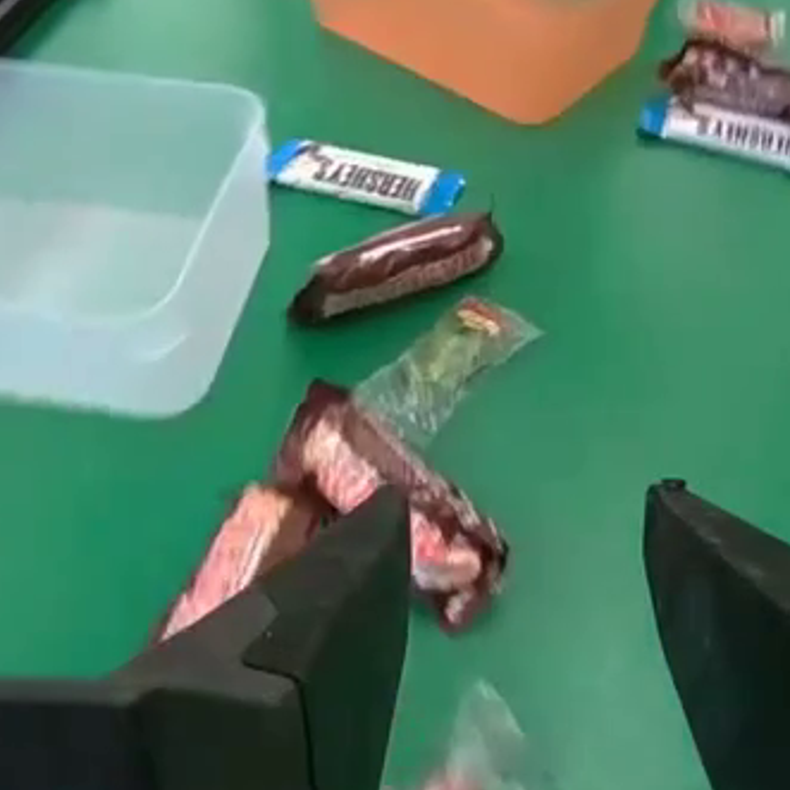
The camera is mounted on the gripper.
- Which way to the dark brown PayDay bar seen at (435, 251) from the tool tip, left or right? Tell me briefly.
- Left, judging by the image.
